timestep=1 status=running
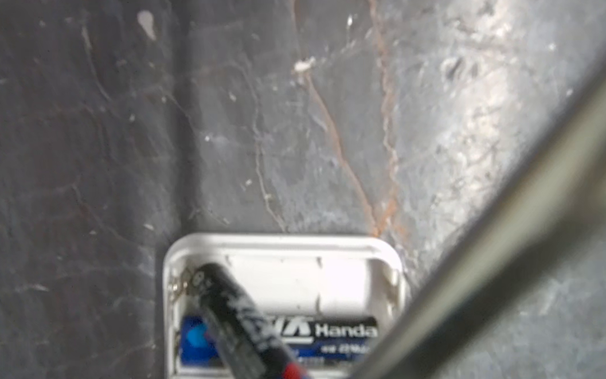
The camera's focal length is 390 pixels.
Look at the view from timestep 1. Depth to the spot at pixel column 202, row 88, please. 0.084 m
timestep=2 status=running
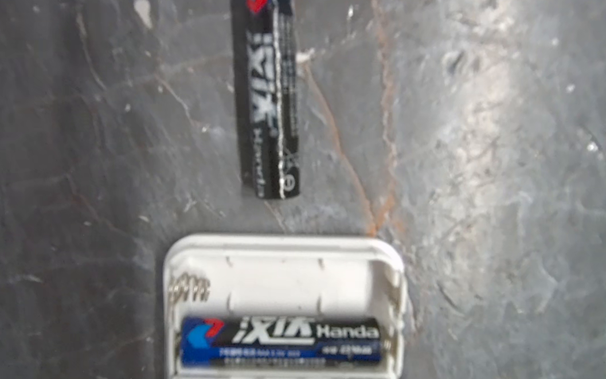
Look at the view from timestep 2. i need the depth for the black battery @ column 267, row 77 0.075 m
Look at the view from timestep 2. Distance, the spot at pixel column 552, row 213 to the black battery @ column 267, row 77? 0.070 m
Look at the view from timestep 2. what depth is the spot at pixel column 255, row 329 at 0.079 m
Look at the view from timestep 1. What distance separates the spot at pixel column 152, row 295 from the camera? 0.090 m
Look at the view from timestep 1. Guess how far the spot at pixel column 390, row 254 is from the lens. 0.090 m
